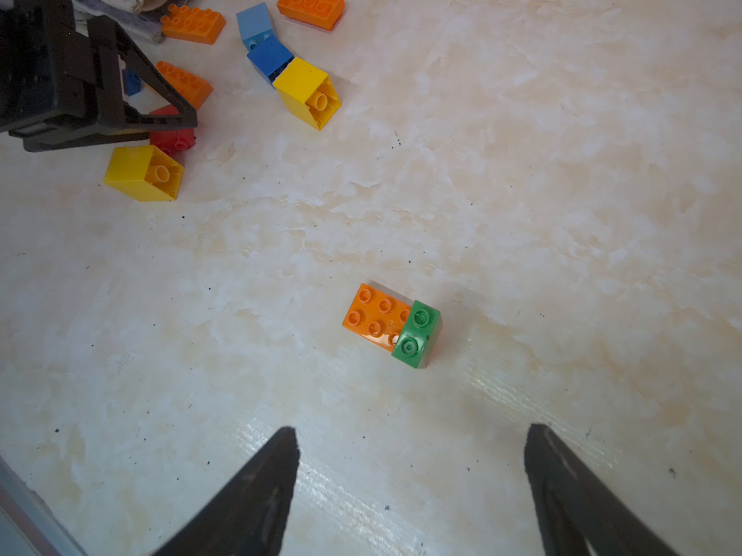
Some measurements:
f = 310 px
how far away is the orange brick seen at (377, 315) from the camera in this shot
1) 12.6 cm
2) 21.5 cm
2
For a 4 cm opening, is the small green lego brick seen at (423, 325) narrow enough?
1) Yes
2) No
1
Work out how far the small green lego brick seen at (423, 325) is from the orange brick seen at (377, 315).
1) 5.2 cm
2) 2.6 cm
1
